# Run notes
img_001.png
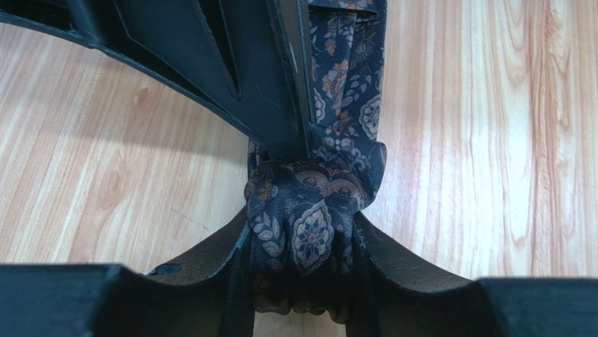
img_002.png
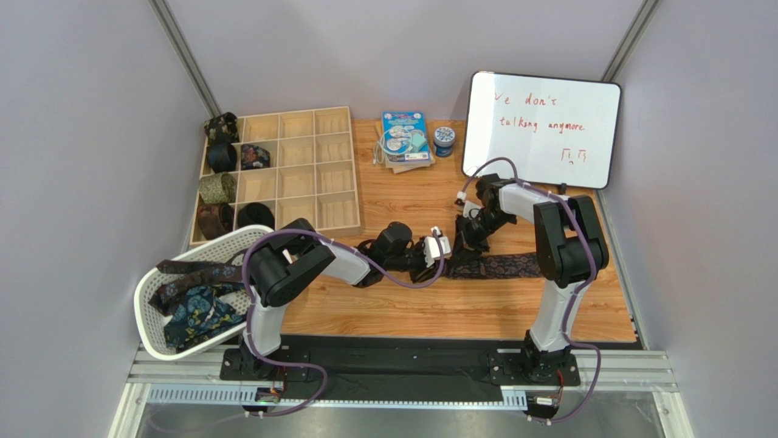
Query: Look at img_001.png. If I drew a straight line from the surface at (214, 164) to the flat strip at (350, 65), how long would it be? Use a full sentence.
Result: The Euclidean distance from the surface at (214, 164) to the flat strip at (350, 65) measures 7.8cm.
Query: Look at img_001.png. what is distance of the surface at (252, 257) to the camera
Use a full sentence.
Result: The surface at (252, 257) has a depth from the camera of 10.6cm.
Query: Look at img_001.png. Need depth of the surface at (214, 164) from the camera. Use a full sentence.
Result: The surface at (214, 164) is at a depth of 16.3cm.
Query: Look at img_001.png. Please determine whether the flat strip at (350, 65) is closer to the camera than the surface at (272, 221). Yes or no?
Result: no
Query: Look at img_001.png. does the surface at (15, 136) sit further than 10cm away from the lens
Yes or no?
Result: yes
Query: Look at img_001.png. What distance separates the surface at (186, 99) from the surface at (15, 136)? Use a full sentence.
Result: Taking depth into account, the surface at (186, 99) and the surface at (15, 136) are 8.9cm apart.
